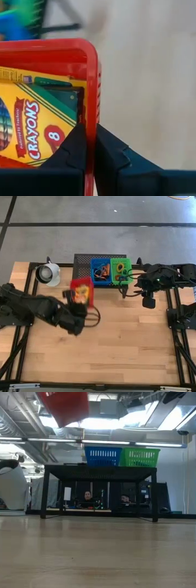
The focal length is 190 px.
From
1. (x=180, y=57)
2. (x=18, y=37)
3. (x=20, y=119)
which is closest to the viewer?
(x=20, y=119)

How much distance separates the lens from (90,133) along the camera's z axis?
89 millimetres

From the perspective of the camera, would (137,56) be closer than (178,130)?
No

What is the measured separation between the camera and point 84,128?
9.7 centimetres

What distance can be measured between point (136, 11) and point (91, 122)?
1.345 feet

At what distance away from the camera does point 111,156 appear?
6.8 centimetres

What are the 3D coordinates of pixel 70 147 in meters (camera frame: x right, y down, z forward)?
(-0.011, 0.020, 0.073)

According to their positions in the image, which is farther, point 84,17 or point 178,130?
point 84,17

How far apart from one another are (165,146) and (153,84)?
12.0cm

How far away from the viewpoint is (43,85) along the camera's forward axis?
0.141m

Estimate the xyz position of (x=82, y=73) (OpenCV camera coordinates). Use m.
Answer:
(-0.012, -0.019, 0.141)

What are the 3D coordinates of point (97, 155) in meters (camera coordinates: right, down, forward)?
(0.000, 0.026, 0.084)

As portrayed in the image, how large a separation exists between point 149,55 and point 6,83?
326 millimetres

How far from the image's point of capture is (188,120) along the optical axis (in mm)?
360

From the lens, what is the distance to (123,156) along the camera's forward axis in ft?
0.224

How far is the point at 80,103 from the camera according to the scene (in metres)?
0.135

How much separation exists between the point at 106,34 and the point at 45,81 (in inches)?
13.23

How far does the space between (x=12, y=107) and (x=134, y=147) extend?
284mm

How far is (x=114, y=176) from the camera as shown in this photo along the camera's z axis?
0.208 feet

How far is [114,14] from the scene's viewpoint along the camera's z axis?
0.447m

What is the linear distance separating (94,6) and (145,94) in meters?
0.261

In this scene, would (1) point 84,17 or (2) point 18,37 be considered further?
(1) point 84,17

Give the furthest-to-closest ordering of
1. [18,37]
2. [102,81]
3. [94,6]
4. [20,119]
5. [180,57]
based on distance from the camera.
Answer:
[94,6], [102,81], [180,57], [18,37], [20,119]
